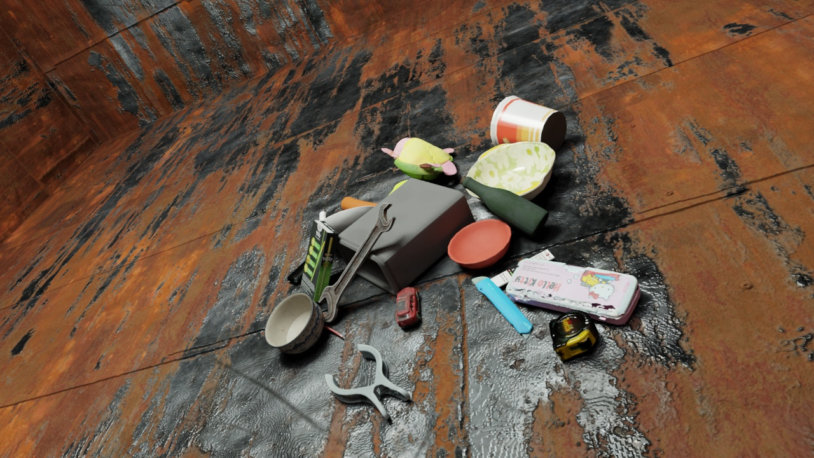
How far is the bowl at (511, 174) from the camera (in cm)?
118.8
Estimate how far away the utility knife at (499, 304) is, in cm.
94.5
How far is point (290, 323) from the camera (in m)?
1.061
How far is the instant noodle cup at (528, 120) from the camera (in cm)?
127.0
